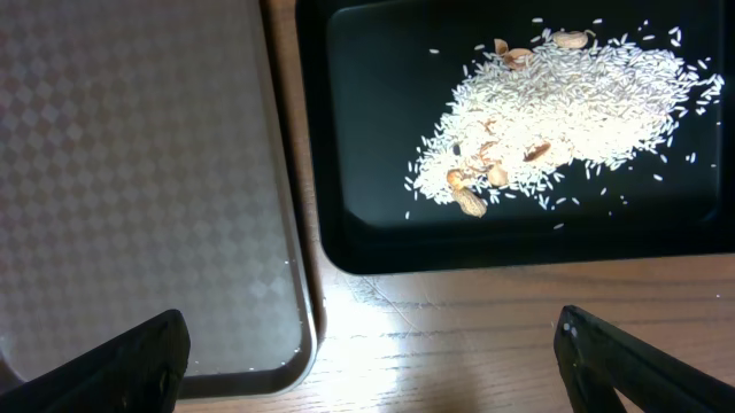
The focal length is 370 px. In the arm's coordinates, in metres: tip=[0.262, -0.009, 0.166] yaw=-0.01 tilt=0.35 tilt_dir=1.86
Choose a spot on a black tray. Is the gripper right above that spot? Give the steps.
Black tray: at (379, 84)
Spot straight below the gripper: (390, 229)
Gap right in the image: about -0.009 m
Gap up in the image: about 0.102 m
Image right, in the arm's axes = (cos(yaw), sin(yaw)) = (cos(-0.01), sin(-0.01)) = (1.000, -0.010)
Image up, in the arm's axes = (-sin(yaw), cos(yaw)) = (0.010, 1.000)
Move = gap right * image right + gap up * image up = -0.009 * (1.000, -0.010) + 0.102 * (0.010, 1.000) = (-0.008, 0.102) m
Goal = tip + move = (0.262, -0.009) + (-0.008, 0.102) = (0.254, 0.093) m
Distance to move = sqrt((-0.008)^2 + 0.102^2) = 0.102 m
Lined up (within 0.02 m)? 0.102 >= 0.02, so no
